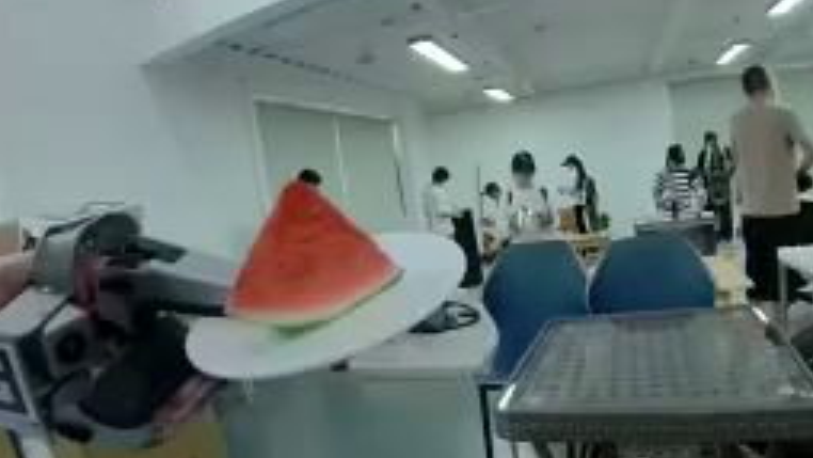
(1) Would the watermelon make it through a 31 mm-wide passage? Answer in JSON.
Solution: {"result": false}
